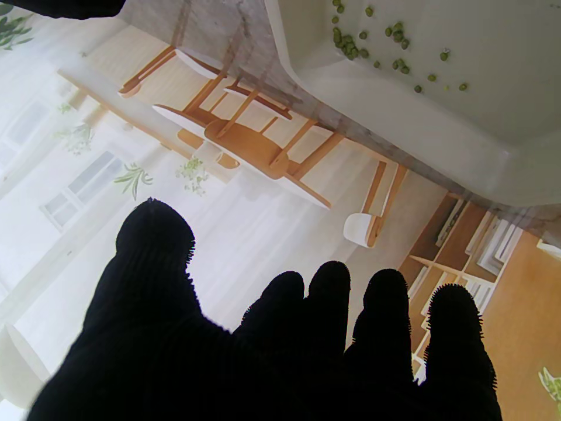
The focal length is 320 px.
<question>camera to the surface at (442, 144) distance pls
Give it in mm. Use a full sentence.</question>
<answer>In camera coordinates, the surface at (442, 144) has a depth of 266 mm.</answer>
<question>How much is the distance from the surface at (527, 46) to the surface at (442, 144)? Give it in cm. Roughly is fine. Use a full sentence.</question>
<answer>The 3D distance between the surface at (527, 46) and the surface at (442, 144) comes to 11 cm.</answer>
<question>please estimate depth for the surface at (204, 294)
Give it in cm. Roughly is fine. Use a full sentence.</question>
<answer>In this image, the depth of the surface at (204, 294) is roughly 46 cm.</answer>
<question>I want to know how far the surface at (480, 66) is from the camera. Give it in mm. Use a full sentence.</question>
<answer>Along the camera's viewing axis, the surface at (480, 66) is 193 mm out.</answer>
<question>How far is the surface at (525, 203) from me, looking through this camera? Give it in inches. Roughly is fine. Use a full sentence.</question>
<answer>Relative to the camera, the surface at (525, 203) sits at a depth of 9 in.</answer>
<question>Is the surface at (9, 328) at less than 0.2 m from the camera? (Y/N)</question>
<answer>N</answer>
